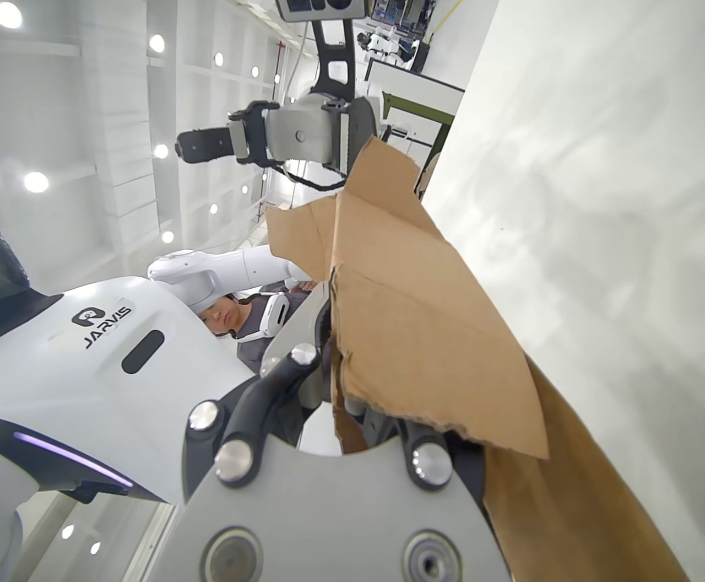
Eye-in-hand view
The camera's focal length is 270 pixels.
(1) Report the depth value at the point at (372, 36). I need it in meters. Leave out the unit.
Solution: 3.43
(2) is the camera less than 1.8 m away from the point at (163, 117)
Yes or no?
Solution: no
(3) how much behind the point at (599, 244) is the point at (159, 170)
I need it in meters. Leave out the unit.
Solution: 4.23
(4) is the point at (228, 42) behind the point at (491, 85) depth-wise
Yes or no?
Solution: yes
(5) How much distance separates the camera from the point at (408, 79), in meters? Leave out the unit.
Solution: 1.28
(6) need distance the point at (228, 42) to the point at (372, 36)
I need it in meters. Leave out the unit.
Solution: 3.04
